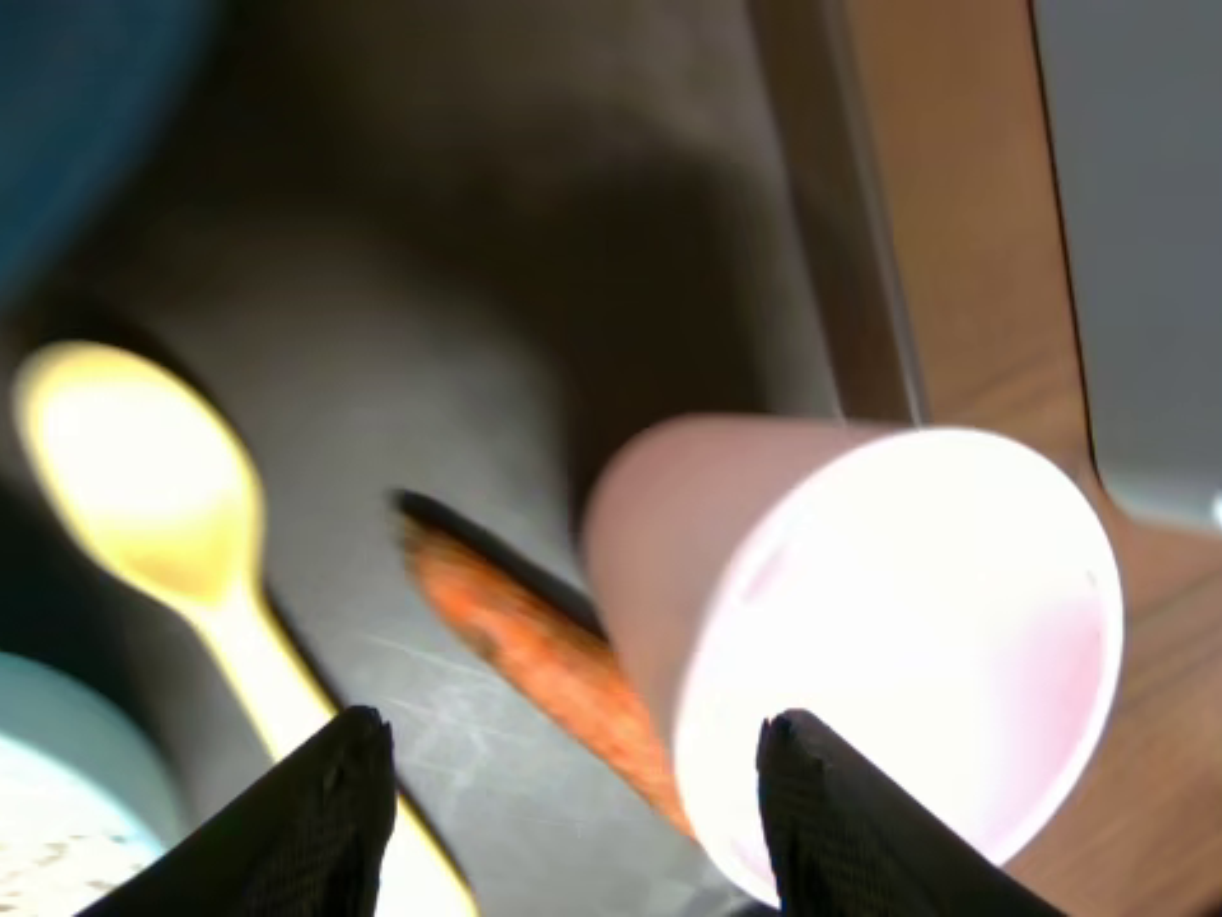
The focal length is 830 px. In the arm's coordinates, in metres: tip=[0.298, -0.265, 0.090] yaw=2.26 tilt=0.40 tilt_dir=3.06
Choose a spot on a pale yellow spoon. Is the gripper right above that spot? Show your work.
Pale yellow spoon: pixel (141, 462)
Where the gripper would land: (450, 545)
Offset right in the image ≈ -0.059 m
Offset up in the image ≈ 0.021 m
Image right, in the arm's axes = (cos(yaw), sin(yaw)) = (cos(2.26), sin(2.26)) = (-0.636, 0.772)
Image up, in the arm's axes = (-sin(yaw), cos(yaw)) = (-0.772, -0.636)
Move = offset right × image right + offset up × image up = -0.059 × (-0.636, 0.772) + 0.021 × (-0.772, -0.636) = (0.021, -0.059) m
Target = tip + move = (0.298, -0.265) + (0.021, -0.059) = (0.319, -0.324) m
Length of the move = √(0.021² + (-0.059)²) = 0.063 m
Lined up (within 0.02 m)? 0.063 ≥ 0.02, so no
